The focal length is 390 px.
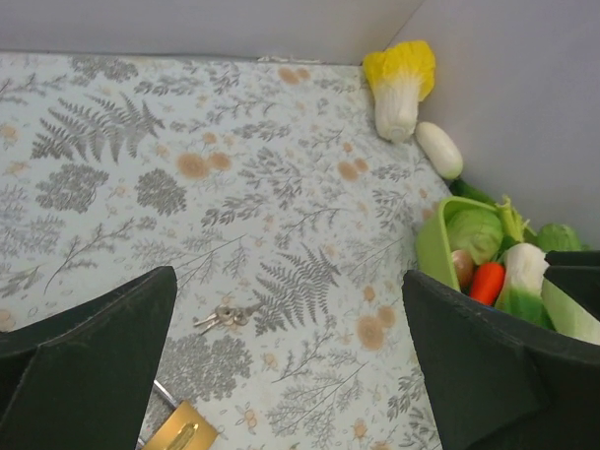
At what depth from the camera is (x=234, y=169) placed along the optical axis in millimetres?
518

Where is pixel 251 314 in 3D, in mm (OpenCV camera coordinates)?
(-54, 100, 431)

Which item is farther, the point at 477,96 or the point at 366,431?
the point at 477,96

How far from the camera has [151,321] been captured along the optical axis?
0.124 metres

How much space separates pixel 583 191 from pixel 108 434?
0.766 meters

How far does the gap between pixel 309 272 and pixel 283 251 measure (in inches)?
1.74

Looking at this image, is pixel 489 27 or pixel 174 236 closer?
pixel 174 236

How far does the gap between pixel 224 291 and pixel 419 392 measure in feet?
0.945

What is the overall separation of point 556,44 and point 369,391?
0.616 m

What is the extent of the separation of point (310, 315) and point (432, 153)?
18.25 inches

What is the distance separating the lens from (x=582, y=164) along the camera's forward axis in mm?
640

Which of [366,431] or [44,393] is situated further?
[366,431]

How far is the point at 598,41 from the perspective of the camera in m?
0.594

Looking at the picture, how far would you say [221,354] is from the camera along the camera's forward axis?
39.3cm

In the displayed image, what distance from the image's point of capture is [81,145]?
0.422m

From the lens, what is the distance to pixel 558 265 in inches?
15.06

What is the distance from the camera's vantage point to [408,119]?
69.2 centimetres

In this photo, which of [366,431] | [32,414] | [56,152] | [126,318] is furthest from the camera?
[366,431]

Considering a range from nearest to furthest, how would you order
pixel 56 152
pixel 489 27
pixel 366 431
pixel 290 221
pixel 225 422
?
pixel 225 422
pixel 56 152
pixel 366 431
pixel 290 221
pixel 489 27

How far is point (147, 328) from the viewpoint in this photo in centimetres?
12.0

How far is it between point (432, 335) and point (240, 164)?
1.447ft

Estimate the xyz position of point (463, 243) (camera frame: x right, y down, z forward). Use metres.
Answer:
(0.248, 0.028, 0.590)

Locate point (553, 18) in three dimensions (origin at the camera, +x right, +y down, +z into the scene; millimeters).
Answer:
(406, -332, 626)
